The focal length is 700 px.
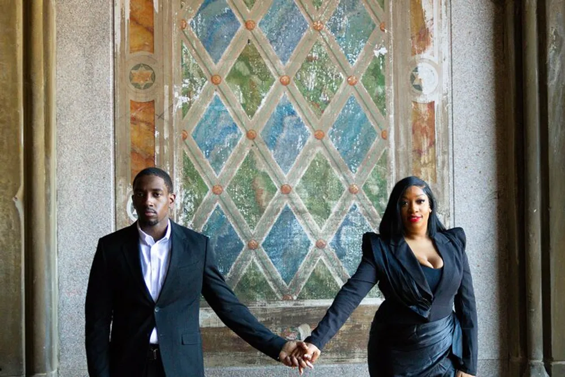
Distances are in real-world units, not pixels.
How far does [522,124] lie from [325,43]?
4.99ft

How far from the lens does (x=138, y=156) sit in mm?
4871

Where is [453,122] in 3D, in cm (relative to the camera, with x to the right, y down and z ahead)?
(124, -48, 508)

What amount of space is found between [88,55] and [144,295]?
89.0 inches

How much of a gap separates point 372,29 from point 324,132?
832 mm

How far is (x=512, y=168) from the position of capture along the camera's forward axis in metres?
5.01

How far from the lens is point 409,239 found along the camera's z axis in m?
3.64

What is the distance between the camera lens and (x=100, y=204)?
15.8ft

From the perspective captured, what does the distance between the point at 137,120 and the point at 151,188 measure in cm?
163

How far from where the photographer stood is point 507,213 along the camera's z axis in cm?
507

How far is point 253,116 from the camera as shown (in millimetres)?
4980

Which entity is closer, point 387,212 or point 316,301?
point 387,212

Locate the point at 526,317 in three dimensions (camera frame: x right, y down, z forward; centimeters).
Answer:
(172, 90, 491)

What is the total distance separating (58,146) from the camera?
4.81m

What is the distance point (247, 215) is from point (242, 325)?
4.94 ft

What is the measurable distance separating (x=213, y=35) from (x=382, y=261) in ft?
7.40

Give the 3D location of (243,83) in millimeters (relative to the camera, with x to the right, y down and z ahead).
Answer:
(-275, -747, 4973)

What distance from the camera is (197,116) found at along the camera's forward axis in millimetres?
4934

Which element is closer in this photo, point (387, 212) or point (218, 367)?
point (387, 212)

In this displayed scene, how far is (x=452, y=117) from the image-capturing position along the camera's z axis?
5.08 m
